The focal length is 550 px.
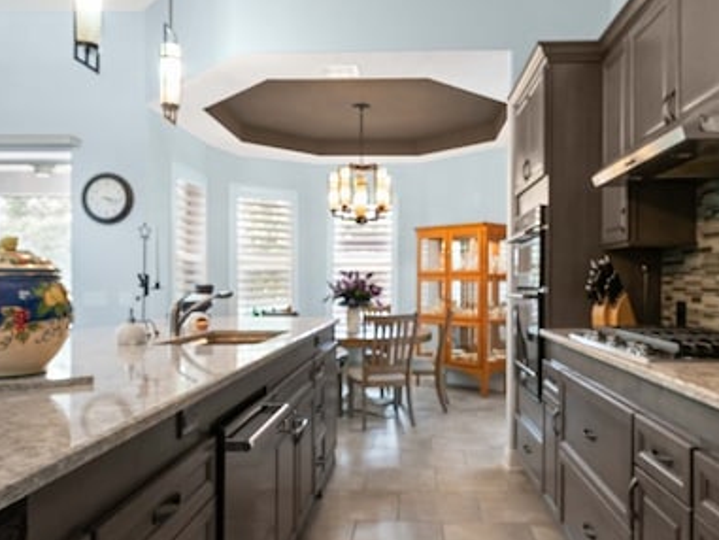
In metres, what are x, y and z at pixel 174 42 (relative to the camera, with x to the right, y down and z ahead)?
(-0.82, -1.02, 2.59)

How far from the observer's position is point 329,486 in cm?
316

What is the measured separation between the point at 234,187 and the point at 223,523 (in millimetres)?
5140

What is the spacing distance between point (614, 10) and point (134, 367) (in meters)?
3.45

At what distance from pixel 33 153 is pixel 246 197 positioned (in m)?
2.05

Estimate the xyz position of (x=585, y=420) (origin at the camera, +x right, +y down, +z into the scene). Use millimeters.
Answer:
(866, 572, 1992)

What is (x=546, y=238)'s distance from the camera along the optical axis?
112 inches

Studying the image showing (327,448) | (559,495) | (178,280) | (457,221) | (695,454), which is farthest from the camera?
(457,221)

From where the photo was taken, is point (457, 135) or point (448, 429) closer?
point (448, 429)

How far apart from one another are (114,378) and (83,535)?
1.82 ft

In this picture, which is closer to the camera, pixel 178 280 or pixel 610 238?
pixel 610 238

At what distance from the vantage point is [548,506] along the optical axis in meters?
2.56

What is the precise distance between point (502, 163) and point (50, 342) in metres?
5.26

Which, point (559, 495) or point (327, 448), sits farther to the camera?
point (327, 448)

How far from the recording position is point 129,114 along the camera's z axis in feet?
15.6

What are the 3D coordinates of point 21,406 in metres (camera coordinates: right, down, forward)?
(-0.60, 0.25, 1.02)

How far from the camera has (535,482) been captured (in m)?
2.80

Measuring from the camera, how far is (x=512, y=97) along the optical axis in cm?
358

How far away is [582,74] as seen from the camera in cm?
284

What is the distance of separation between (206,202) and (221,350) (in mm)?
4161

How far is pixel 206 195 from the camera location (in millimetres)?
5803

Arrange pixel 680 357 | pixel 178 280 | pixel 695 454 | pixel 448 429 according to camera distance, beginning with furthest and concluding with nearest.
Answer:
pixel 178 280 > pixel 448 429 > pixel 680 357 > pixel 695 454

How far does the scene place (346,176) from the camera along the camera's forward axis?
16.4 feet
